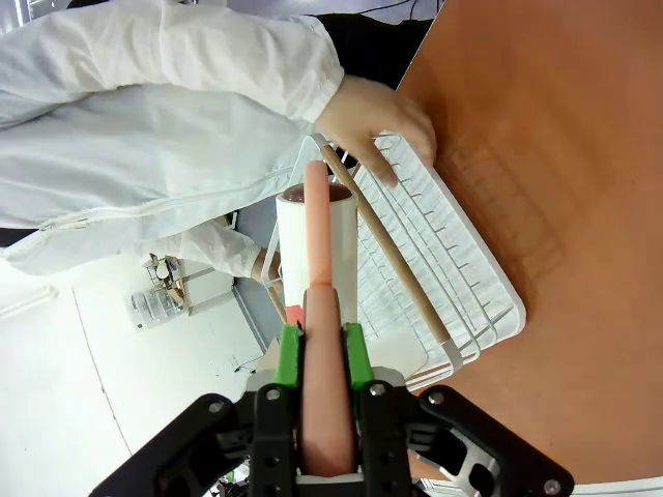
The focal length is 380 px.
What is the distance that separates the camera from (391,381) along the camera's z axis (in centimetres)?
11.2

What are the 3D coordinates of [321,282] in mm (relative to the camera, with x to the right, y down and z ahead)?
(-5, 11, 165)

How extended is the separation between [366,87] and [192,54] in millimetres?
185

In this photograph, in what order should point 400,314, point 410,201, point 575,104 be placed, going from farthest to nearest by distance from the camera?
point 400,314
point 410,201
point 575,104

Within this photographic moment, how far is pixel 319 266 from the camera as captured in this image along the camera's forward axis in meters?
0.17

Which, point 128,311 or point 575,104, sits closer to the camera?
point 575,104

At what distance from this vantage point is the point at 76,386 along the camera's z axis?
363.7cm

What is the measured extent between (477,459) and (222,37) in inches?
15.06

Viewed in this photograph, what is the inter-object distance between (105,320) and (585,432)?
496.3 cm

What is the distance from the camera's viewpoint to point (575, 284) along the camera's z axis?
0.33 m

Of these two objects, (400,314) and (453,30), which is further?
(400,314)

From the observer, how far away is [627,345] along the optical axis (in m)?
0.29

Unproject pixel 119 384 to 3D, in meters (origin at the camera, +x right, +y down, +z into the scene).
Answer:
(-2.582, 1.558, 3.840)

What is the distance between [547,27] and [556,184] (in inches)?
6.12

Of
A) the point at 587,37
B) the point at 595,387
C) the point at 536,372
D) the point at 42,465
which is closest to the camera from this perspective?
the point at 587,37

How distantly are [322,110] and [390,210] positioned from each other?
0.762 feet

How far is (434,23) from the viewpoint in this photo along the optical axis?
14.34 inches

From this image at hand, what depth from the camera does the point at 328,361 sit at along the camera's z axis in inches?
4.80

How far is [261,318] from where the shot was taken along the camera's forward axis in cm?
453.3

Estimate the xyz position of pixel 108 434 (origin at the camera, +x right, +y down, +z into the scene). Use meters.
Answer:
(-2.691, 2.138, 3.554)

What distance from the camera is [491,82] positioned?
1.111 feet

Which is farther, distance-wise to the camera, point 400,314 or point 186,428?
point 400,314
